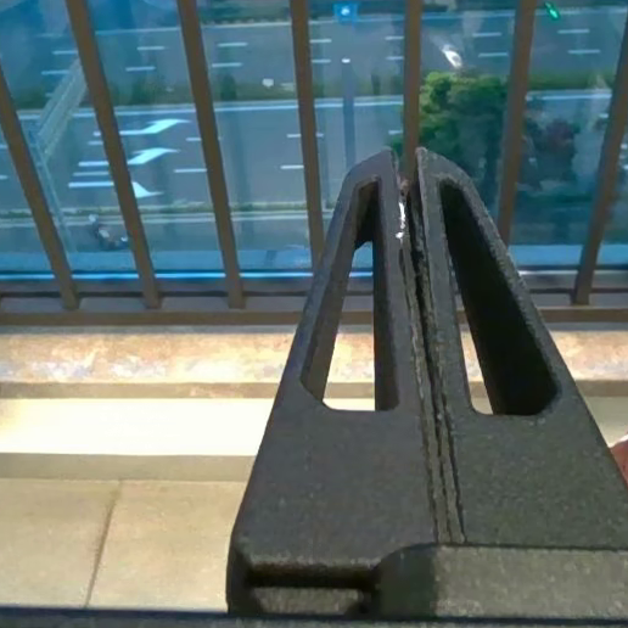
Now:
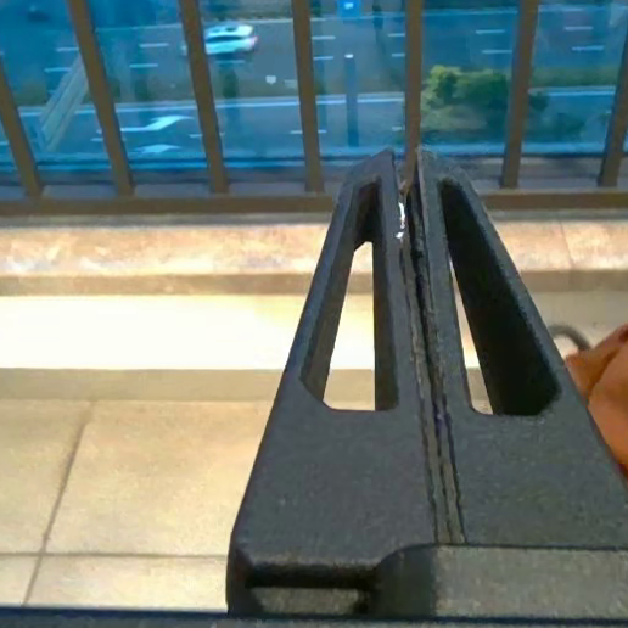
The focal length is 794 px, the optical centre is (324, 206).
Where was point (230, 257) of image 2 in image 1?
[248, 365]
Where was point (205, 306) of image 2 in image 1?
[222, 400]
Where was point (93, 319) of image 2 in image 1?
[122, 411]
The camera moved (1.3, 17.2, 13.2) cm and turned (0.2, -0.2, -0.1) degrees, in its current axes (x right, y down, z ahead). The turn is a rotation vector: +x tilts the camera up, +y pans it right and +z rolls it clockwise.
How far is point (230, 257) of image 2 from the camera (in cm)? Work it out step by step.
In image 1: (248, 365)
Lens distortion: small
Corrected for the turn = (248, 365) rotated by (-0.2, 0.2, 0.1) degrees = (250, 368)
Disparity in y = 368 - 257 = 111 px
Pixels from centre = 368 - 206 = 162 px
Depth = (focal length * move down - pixels from centre * move ahead) / disparity = (794 * 17.2 - 162 * 13.2) / 111 = (13656.8 - 2138.4) / 111 = 11518.4 / 111 = 103.8 cm
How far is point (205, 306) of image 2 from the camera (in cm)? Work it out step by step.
In image 1: (222, 400)
Lens distortion: small
Corrected for the turn = (222, 400) rotated by (-0.2, 0.2, 0.1) degrees = (224, 403)
Disparity in y = 403 - 306 = 97 px
Pixels from centre = 403 - 206 = 197 px
Depth = (focal length * move down - pixels from centre * move ahead) / disparity = (794 * 17.2 - 197 * 13.2) / 97 = (13656.8 - 2600.4) / 97 = 11056.4 / 97 = 114.0 cm
